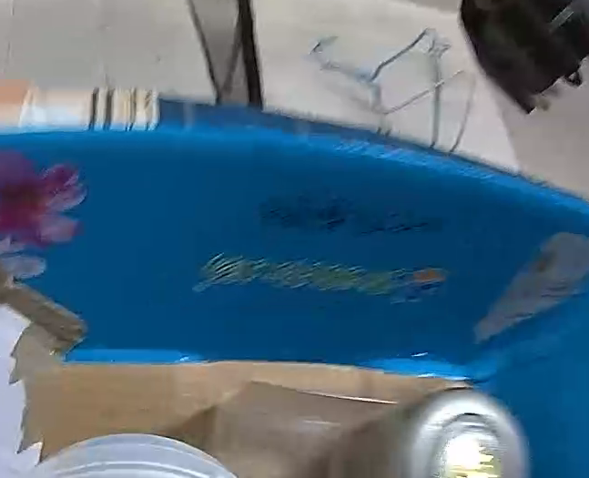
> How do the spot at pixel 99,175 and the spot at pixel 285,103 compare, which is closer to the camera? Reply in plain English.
Depth-wise, of the spot at pixel 99,175 and the spot at pixel 285,103, the nearer is the spot at pixel 99,175.
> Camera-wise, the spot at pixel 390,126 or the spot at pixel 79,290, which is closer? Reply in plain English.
Of the spot at pixel 390,126 and the spot at pixel 79,290, nearest the camera position is the spot at pixel 79,290.
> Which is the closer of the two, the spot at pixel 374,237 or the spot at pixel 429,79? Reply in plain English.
In this photo, of the spot at pixel 374,237 and the spot at pixel 429,79, the one closer to the camera is the spot at pixel 374,237.
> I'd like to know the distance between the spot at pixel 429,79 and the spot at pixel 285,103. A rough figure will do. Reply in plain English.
The 3D distance between the spot at pixel 429,79 and the spot at pixel 285,103 comes to 27cm.
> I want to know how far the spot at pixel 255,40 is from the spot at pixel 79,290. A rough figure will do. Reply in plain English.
As the crow flies, the spot at pixel 255,40 to the spot at pixel 79,290 is 66cm.
